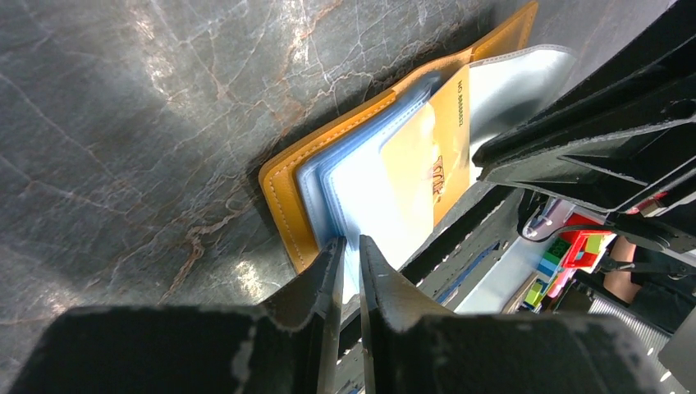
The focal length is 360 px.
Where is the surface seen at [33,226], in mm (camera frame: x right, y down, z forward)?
(-67, 6, 74)

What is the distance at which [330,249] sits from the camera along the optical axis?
121mm

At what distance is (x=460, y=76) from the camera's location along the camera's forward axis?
0.146 metres

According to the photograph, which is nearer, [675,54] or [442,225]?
[675,54]

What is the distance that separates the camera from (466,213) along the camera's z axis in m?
0.291

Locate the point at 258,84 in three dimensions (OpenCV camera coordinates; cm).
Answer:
(-2.6, -3.1, 9.7)

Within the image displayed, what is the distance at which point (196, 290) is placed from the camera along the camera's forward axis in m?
0.114

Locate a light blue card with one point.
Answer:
(337, 205)

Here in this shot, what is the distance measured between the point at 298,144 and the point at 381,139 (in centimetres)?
3.2

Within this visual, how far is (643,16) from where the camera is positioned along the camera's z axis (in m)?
0.402

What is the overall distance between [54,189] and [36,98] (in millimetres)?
19

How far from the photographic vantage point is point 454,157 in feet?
0.575

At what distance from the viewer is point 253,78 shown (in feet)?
0.310

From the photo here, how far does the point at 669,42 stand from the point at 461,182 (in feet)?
0.344

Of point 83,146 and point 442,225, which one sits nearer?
point 83,146

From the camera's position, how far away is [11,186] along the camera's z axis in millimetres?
69

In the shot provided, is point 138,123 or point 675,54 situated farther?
point 675,54

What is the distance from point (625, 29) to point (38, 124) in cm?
48.7
